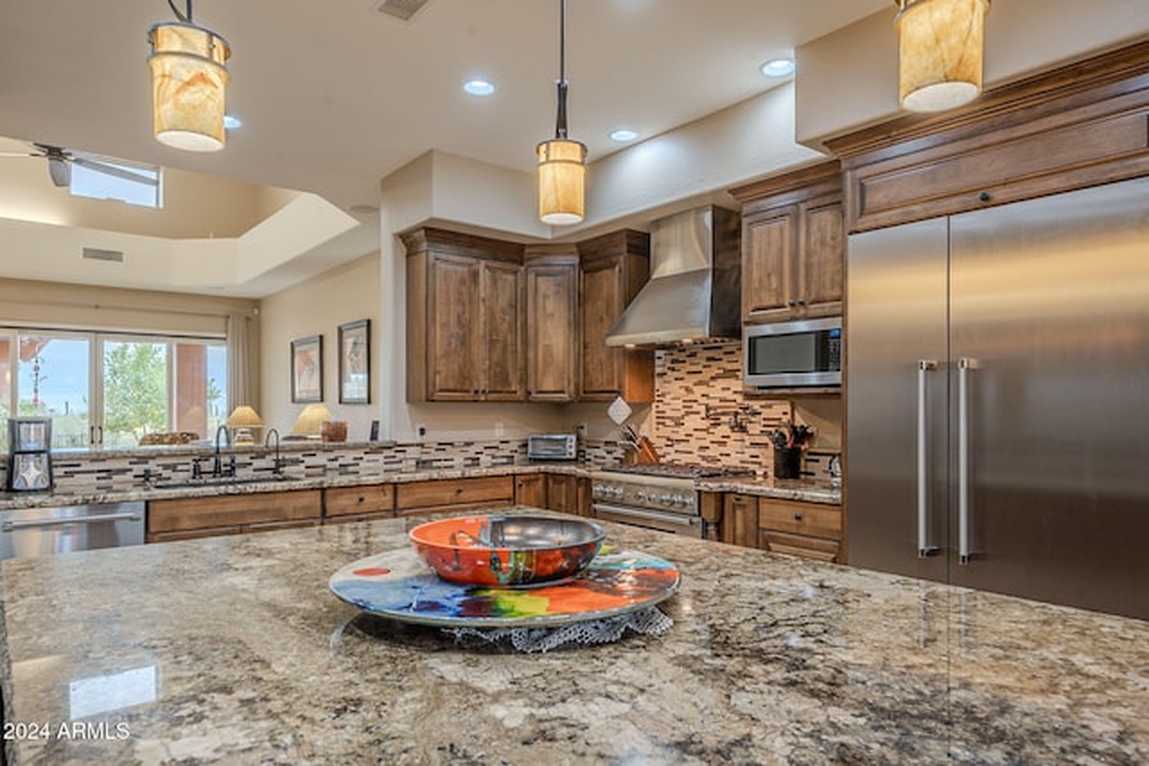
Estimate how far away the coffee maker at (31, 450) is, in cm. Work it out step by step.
Edges: (29, 416), (29, 492)
Real size ≈ 35.6 cm
Size in pixels = 492 - 416 = 76 px
Focal length ≈ 700 px
Depth = focal length · real size / size in pixels = 700 · 35.6 / 76 = 327.9 cm
